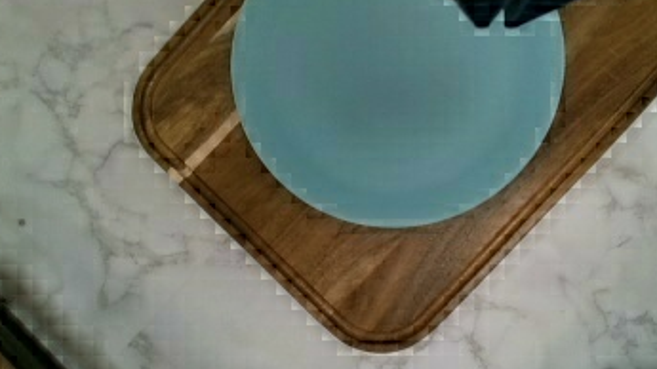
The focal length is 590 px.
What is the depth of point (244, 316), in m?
0.476
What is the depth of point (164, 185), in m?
0.490
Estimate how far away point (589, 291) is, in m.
0.457
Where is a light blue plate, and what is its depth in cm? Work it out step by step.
Position in the image: (397, 101)
Edges: (238, 26), (531, 154)
Apparent size = √((531 - 238)² + (154 - 26)²) = 320 px
Physical size ≈ 24.6 cm
Depth = focal length × physical size / apparent size = 590 × 24.6 / 320 = 45.4 cm
